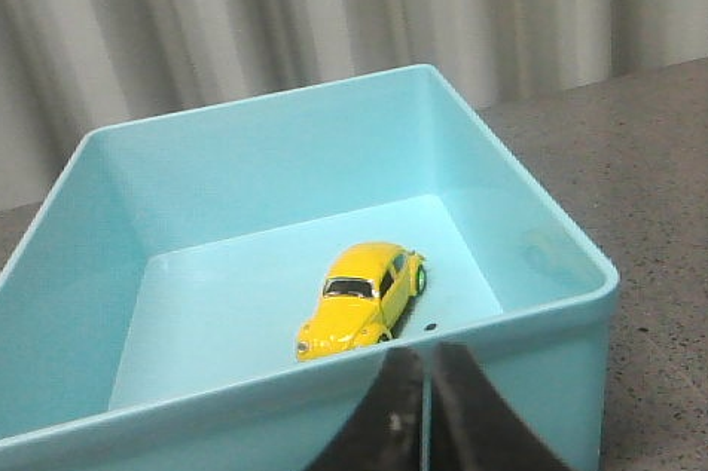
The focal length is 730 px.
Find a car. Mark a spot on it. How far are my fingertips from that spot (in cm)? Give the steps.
Where the fingertips would meet: at (418, 434), depth: about 11.6 cm
Car: at (375, 278), depth: about 39.1 cm
Ahead = object depth - fingertip depth = 39.1 - 11.6 = 27.5 cm
Right of the fingertips: about -2.4 cm
Down from the fingertips: about -0.5 cm
Distance = sqrt(ahead^2 + right^2 + down^2) = sqrt(27.5^2 + (-2.4)^2 + (-0.5)^2) = 27.6 cm
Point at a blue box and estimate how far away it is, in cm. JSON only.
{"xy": [206, 259], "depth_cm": 51.2}
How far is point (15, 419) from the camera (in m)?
0.291
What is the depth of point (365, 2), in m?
0.688
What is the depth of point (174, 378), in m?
0.398
